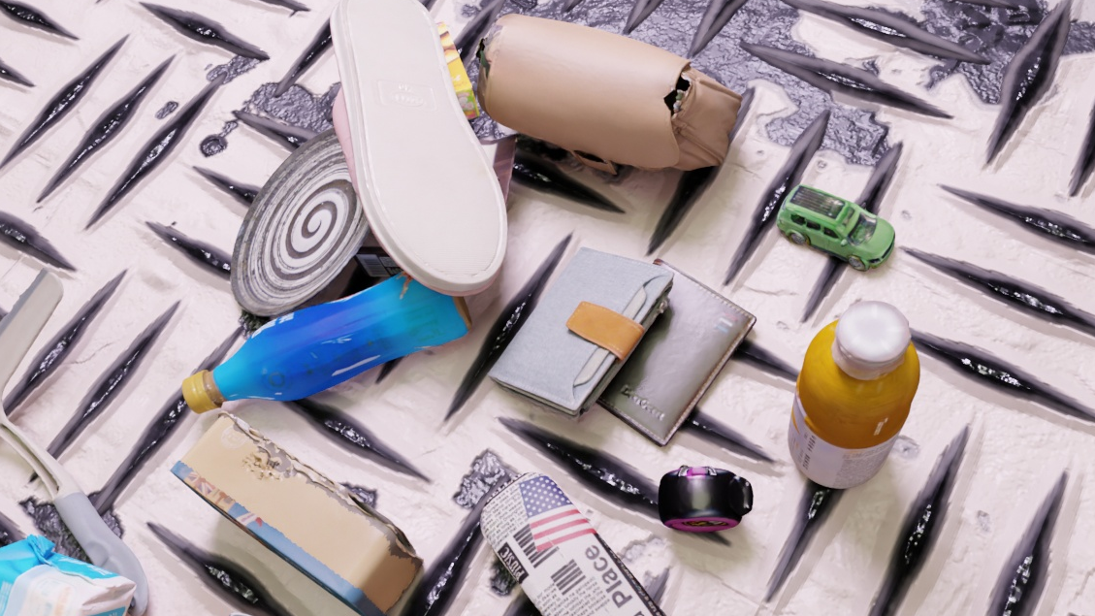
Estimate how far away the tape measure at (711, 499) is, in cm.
59.5
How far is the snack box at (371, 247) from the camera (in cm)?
72.9
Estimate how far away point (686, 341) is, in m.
0.658
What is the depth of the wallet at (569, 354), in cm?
65.6
